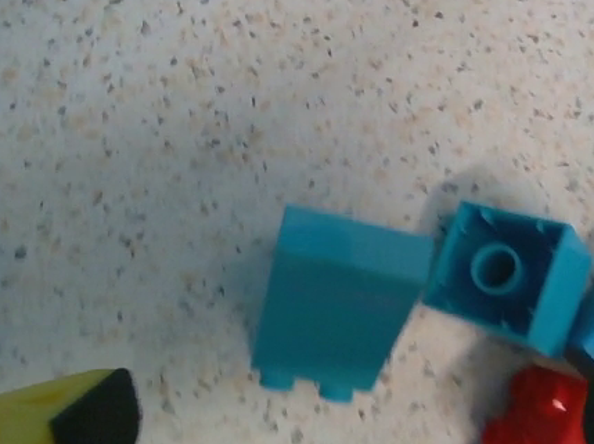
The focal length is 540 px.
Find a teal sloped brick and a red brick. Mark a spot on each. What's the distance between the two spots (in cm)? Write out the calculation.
Teal sloped brick: at (333, 300), depth ≈ 11.4 cm
Red brick: at (546, 430), depth ≈ 12.9 cm
Offset across the image ≈ 6.1 cm
Depth offset = 12.9 - 11.4 = 1.5 cm
Total distance = √(offset across the image² + depth offset²) = √(6.1² + 1.5²) = 6.3 cm
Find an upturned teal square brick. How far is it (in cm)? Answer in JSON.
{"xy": [510, 277], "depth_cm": 14.2}
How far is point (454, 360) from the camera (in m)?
0.156
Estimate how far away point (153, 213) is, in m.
0.150
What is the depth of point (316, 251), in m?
0.108
